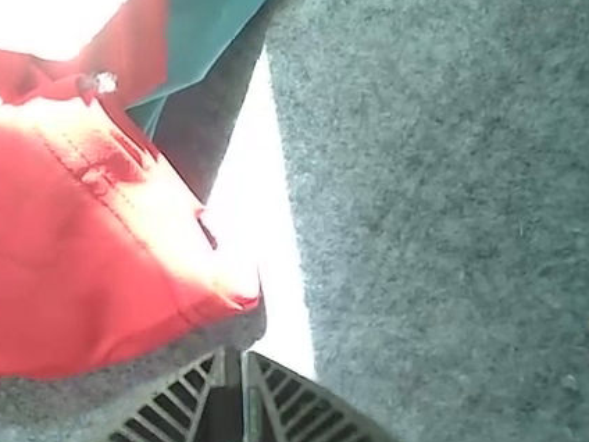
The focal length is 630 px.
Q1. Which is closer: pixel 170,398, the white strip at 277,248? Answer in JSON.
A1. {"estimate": "pixel 170,398"}

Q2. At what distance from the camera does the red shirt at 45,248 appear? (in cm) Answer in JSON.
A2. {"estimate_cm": 19.8}

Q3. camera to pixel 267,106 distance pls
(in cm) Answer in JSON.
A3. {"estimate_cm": 25.4}

